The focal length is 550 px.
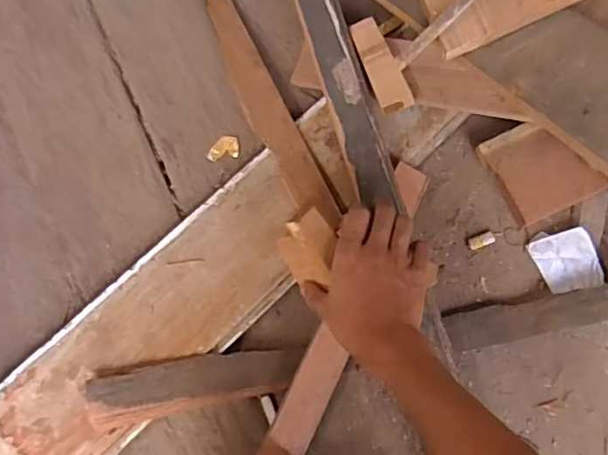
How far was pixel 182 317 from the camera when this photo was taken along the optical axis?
570mm

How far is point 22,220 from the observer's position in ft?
2.060

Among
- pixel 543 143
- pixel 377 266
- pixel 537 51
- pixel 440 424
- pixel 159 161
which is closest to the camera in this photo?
pixel 440 424

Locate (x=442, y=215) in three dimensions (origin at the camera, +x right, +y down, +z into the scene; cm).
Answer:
(15.3, -1.3, 59.1)

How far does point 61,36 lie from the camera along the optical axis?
67.6cm

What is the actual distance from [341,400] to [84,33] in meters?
0.518

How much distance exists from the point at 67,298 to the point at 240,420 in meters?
0.224

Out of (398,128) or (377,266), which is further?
(398,128)

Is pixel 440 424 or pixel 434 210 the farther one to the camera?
pixel 434 210

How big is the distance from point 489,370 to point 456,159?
0.229 m

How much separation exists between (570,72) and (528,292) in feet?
0.740

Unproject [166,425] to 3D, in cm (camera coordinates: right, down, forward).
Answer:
(-13.5, 19.7, 56.5)

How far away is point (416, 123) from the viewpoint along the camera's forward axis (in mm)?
600

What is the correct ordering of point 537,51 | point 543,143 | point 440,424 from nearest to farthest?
point 440,424, point 537,51, point 543,143

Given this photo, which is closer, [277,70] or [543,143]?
[543,143]

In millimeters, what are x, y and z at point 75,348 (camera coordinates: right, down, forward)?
(-224, 120, 569)

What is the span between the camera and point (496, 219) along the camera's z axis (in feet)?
1.928

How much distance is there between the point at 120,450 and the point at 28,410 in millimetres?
96

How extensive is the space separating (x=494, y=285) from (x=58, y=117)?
20.56 inches

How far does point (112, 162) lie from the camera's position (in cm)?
63.4

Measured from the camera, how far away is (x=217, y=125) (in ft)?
2.092

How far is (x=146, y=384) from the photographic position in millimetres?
551

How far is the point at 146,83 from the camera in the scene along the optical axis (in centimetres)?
66.0
